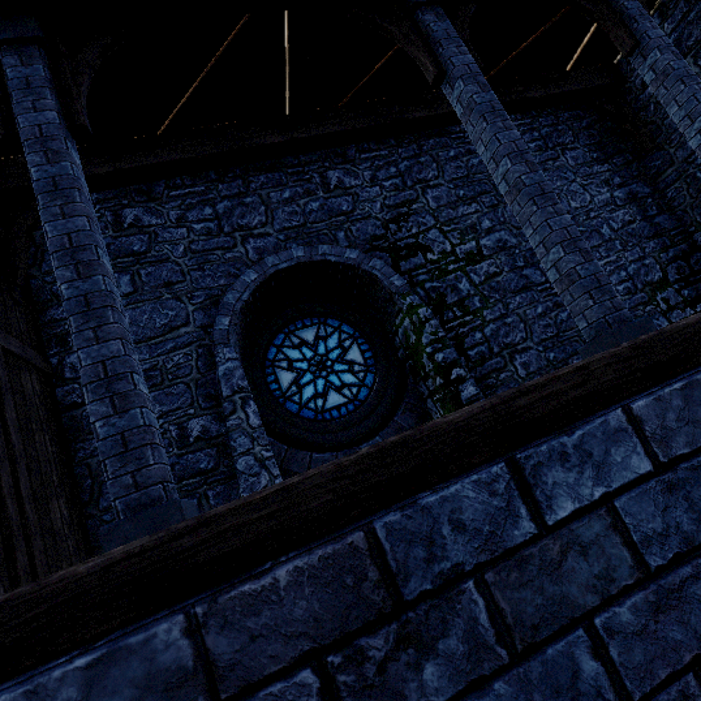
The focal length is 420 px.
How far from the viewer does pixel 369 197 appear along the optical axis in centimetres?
788

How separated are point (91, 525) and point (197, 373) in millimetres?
2345

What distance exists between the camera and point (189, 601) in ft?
2.69

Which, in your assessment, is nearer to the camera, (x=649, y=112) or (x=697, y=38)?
(x=697, y=38)

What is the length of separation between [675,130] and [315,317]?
26.4ft

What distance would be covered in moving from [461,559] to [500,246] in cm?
785

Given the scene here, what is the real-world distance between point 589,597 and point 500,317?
686 cm

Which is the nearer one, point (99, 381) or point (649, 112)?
point (99, 381)

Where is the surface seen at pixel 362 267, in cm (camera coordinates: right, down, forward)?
(23, -139, 718)

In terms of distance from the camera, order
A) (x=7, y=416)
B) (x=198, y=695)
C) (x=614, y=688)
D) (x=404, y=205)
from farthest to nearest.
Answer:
(x=404, y=205) → (x=7, y=416) → (x=614, y=688) → (x=198, y=695)

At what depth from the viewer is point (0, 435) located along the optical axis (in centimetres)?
423

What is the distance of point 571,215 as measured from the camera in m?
8.42

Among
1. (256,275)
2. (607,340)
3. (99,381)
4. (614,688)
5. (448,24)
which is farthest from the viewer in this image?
(256,275)

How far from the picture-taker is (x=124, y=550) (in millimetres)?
875

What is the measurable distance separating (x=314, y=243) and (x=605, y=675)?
7.09 meters

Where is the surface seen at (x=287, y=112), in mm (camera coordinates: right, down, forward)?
(-1028, -3927, 7232)

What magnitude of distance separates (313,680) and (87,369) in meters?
3.27

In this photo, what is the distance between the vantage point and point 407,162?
8327mm

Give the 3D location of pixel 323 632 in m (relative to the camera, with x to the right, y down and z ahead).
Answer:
(-0.05, 0.56, 0.79)

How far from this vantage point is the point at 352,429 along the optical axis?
726 centimetres

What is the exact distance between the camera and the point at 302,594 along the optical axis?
0.81m

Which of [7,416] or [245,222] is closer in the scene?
[7,416]

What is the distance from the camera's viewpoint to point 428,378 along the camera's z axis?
6948 mm
